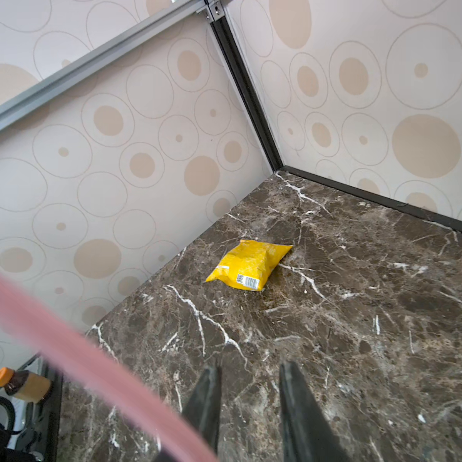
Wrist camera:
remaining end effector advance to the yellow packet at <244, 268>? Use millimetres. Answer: 318mm
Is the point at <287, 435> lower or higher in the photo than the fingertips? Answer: lower
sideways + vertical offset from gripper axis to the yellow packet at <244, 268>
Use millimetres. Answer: 7mm to the left and 179mm down
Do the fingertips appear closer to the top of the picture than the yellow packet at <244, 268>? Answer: no
